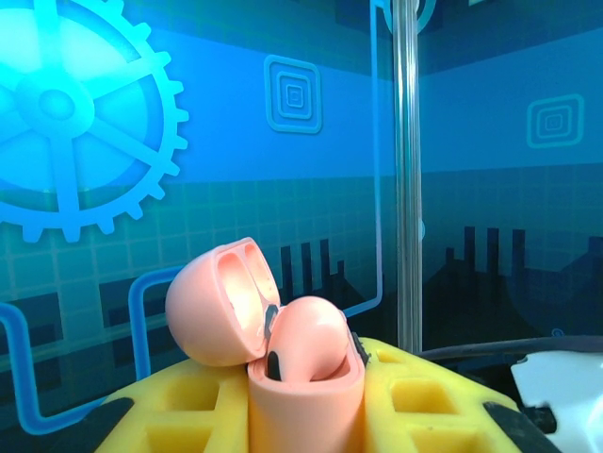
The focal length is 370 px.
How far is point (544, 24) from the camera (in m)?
0.567
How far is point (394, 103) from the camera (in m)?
0.747
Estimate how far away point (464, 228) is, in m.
0.700
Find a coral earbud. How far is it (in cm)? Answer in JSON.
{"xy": [308, 342], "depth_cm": 7.2}
